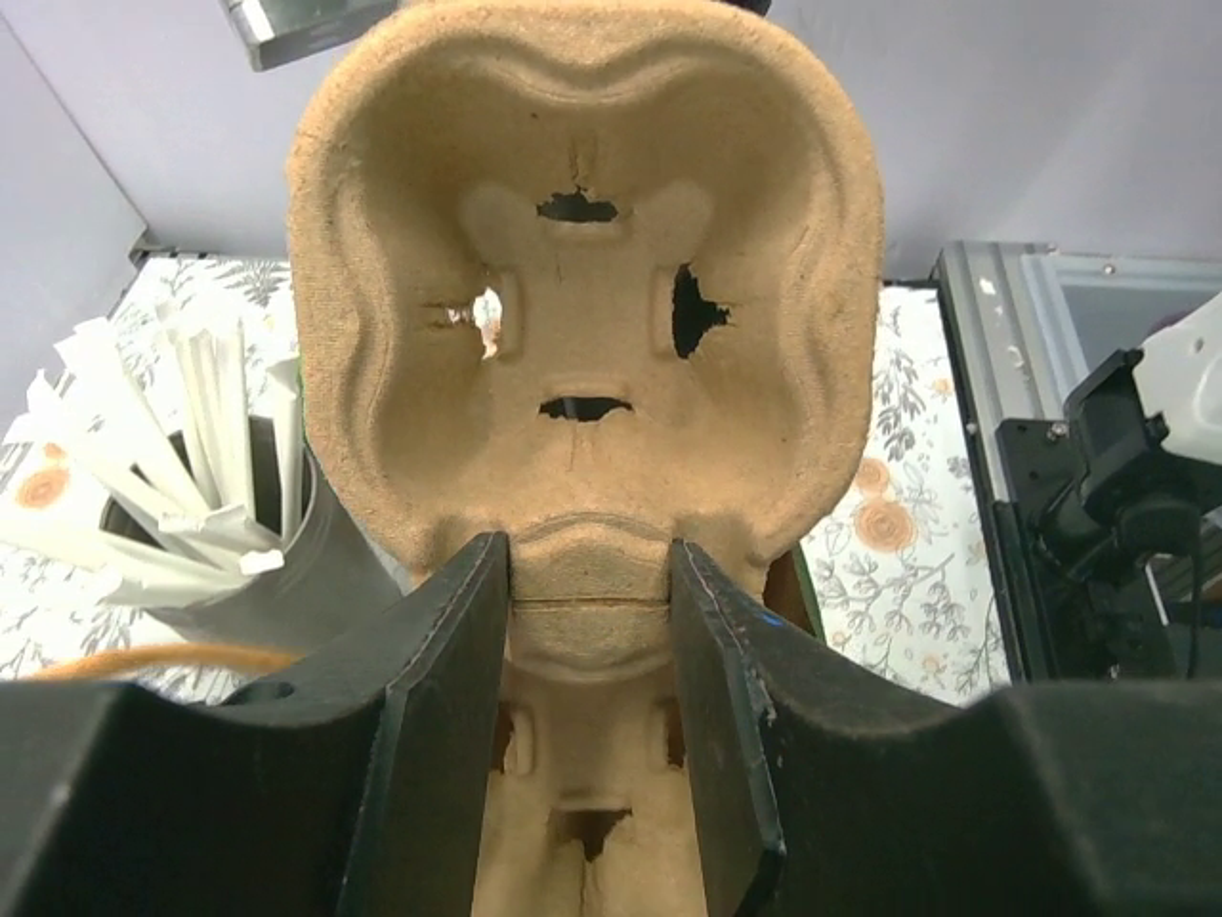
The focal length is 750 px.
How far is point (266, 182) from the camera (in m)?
0.664
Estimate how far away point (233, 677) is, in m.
0.461
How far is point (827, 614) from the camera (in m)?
0.469
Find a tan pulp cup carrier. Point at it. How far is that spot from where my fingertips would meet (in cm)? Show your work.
Where the fingertips would meet: at (589, 556), depth: about 14.9 cm
Tan pulp cup carrier: at (652, 172), depth: about 15.0 cm
Forward = object depth - fingertip depth = 15.0 - 14.9 = 0.1 cm
Right of the fingertips: about 1.3 cm
Down from the fingertips: about -7.7 cm
Total distance = sqrt(forward^2 + right^2 + down^2) = sqrt(0.1^2 + 1.3^2 + (-7.7)^2) = 7.8 cm
